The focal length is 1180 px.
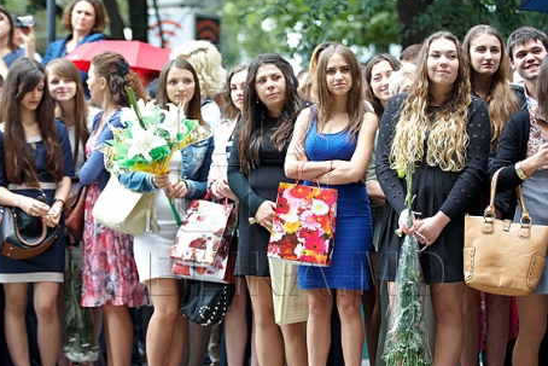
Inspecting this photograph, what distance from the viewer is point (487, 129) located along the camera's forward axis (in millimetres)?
6426

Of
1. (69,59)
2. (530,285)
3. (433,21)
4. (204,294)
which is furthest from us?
(433,21)

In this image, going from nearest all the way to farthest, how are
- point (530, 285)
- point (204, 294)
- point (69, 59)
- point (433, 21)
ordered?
point (530, 285), point (204, 294), point (69, 59), point (433, 21)

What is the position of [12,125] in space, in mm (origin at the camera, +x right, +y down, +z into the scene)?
(-1736, -385, 7775)

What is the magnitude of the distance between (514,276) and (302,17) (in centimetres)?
736

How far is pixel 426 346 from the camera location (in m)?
6.34

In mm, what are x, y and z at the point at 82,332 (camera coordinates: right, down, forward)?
(-1312, 1027, 8031)

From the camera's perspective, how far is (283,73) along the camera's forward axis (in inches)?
276

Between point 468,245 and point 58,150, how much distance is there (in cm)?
302

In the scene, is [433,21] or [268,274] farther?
[433,21]

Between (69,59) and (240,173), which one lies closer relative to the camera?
(240,173)

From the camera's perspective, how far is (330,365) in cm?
729

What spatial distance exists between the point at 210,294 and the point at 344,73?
5.33ft

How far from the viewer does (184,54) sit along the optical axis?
27.2ft

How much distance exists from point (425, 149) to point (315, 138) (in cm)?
67

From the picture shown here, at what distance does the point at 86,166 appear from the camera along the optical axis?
7.75 meters

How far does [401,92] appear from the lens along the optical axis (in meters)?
7.20

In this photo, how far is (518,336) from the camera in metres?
6.56

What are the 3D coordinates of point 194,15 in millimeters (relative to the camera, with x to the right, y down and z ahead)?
(-1048, -2224, 15570)

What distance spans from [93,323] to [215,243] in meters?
1.45

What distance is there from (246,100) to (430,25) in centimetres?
491

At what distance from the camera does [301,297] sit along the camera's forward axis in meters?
6.84

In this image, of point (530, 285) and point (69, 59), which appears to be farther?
point (69, 59)
